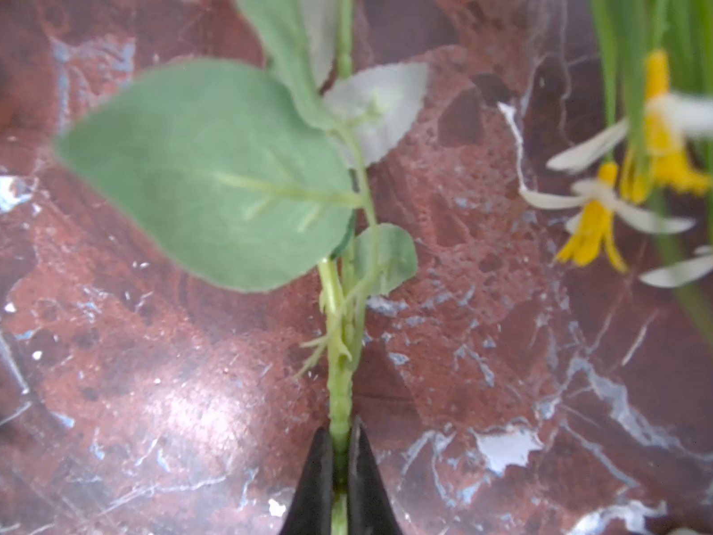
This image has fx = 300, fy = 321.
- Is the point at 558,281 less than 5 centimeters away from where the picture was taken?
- No
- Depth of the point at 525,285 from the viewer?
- 10.0 centimeters
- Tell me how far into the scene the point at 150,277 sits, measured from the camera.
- 8.9 centimeters
